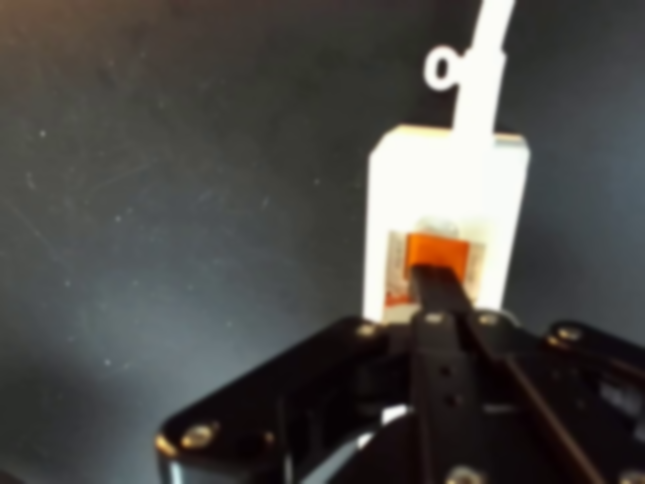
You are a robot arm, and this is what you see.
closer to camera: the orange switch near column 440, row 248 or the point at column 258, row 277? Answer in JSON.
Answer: {"result": "orange switch near column 440, row 248"}
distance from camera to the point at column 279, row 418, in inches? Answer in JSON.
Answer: {"result_in": 3.6}
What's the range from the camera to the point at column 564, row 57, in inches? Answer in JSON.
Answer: {"result_in": 6.5}
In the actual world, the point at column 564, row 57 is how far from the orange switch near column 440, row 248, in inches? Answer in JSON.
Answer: {"result_in": 3.0}
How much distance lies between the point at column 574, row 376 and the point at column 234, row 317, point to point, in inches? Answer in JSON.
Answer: {"result_in": 8.2}
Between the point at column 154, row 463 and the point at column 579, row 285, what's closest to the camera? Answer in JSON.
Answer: {"result": "point at column 154, row 463"}
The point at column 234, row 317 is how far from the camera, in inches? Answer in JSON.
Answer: {"result_in": 10.9}
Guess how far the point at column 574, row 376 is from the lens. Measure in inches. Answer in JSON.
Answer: {"result_in": 3.7}
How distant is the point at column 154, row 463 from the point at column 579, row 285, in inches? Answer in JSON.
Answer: {"result_in": 7.0}
